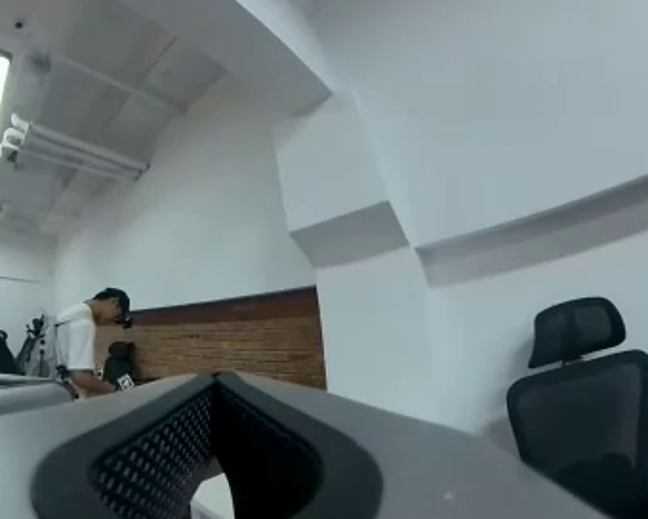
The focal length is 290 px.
The estimated depth of the surface at (151, 67) from the camera is 1.6 m.
The direct distance between the surface at (370, 71) and the surface at (155, 117) works out to 2.0 m.
The surface at (296, 323) lies at roughly 1.5 m from the camera.
The surface at (281, 296) has a depth from the camera of 1.6 m.
Going straight from the surface at (281, 296) to the surface at (193, 210) covers 0.9 m.
